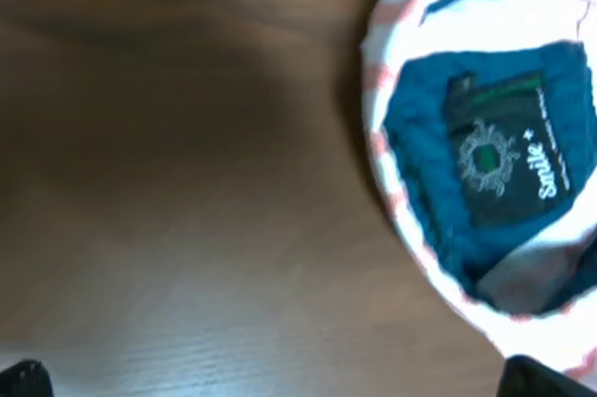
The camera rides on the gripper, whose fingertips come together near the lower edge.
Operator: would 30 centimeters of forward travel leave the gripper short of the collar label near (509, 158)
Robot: No.
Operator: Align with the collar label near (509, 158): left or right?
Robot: Right.
